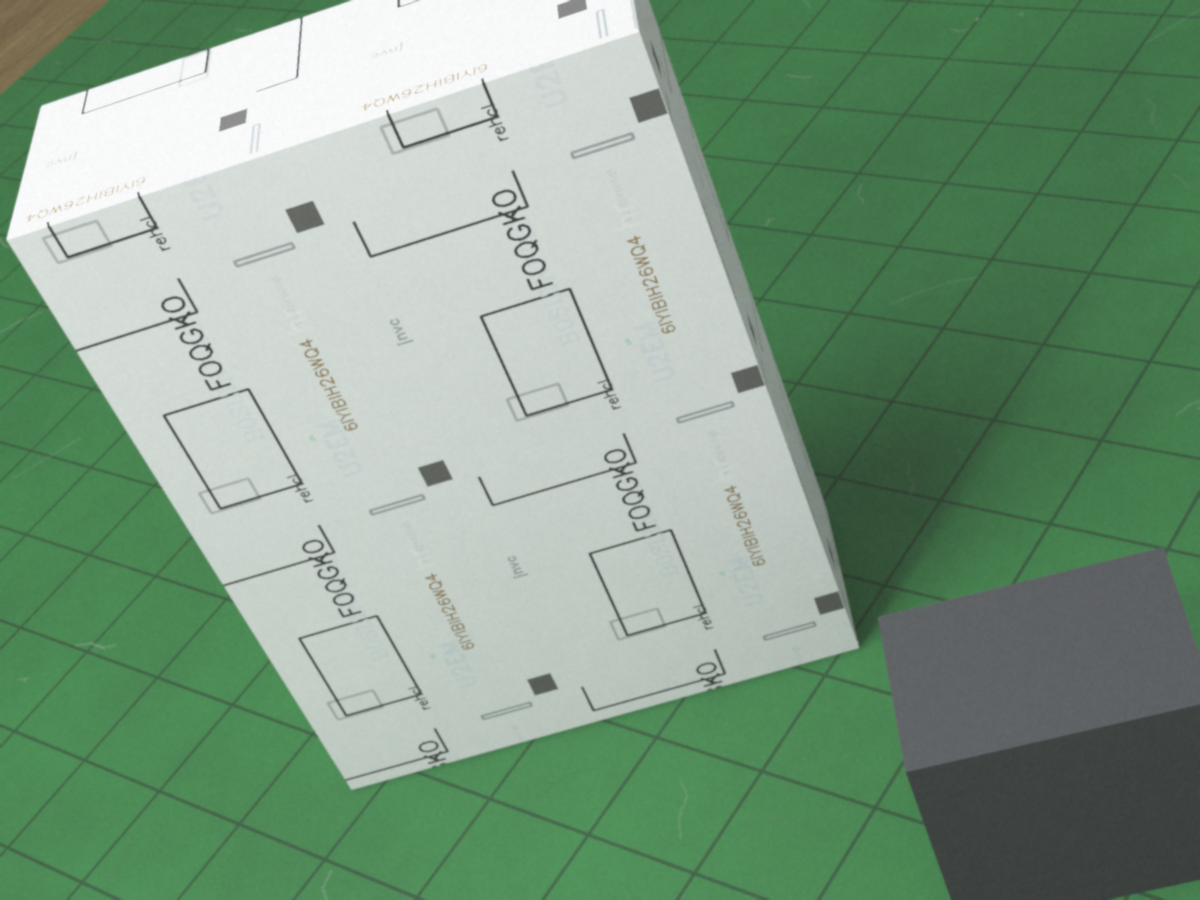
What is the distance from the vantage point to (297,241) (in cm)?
49.2

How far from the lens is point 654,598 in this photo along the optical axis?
575 millimetres

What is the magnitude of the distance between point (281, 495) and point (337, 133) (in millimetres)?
110

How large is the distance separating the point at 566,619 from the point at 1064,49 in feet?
1.101

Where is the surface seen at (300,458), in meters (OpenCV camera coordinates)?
(-0.076, 0.002, 0.534)

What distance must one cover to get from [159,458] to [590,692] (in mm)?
144

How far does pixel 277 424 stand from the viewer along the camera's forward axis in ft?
1.728

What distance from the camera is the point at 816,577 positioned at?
0.574 meters

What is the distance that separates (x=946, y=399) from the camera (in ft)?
2.162

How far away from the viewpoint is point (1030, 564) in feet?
1.957

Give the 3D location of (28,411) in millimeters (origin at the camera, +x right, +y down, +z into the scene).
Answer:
(-225, -15, 825)

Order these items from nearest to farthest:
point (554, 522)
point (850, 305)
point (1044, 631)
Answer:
point (1044, 631) < point (554, 522) < point (850, 305)

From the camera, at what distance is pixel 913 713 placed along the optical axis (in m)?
0.487

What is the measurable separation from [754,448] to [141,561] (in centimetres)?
27.7

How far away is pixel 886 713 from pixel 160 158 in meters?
0.244

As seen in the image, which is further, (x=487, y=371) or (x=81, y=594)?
(x=81, y=594)

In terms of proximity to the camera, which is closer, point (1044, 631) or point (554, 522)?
point (1044, 631)

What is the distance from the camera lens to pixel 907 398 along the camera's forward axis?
665 mm

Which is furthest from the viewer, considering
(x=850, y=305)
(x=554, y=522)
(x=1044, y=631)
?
(x=850, y=305)

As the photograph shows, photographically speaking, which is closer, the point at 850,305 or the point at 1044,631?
the point at 1044,631

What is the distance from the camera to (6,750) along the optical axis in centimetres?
67.9

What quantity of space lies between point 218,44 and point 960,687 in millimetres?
640

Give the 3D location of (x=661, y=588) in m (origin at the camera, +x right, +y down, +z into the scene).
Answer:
(0.017, 0.038, 0.572)
